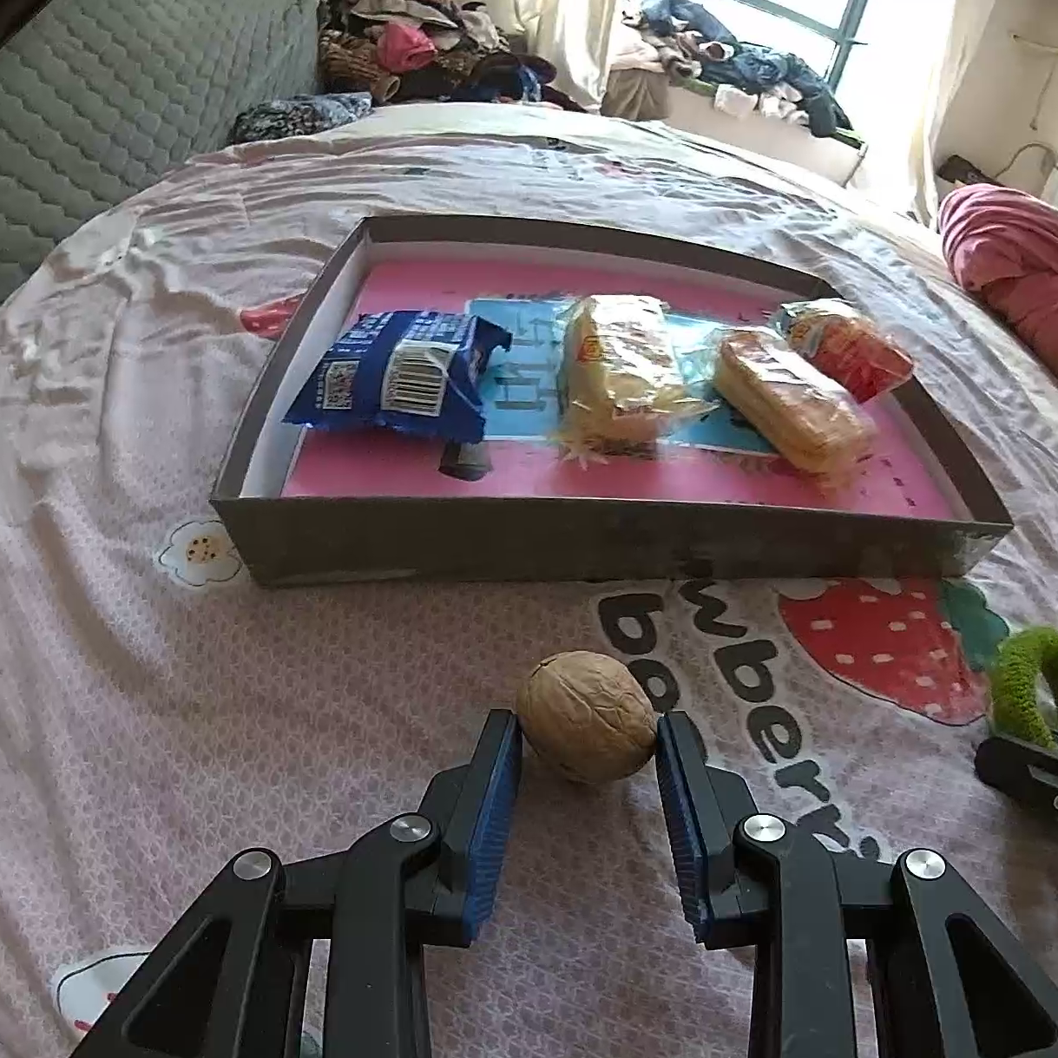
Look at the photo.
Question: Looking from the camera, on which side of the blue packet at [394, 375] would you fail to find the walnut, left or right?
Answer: left

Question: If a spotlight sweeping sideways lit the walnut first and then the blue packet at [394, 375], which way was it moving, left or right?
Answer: left

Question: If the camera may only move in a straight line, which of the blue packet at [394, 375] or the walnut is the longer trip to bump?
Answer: the blue packet

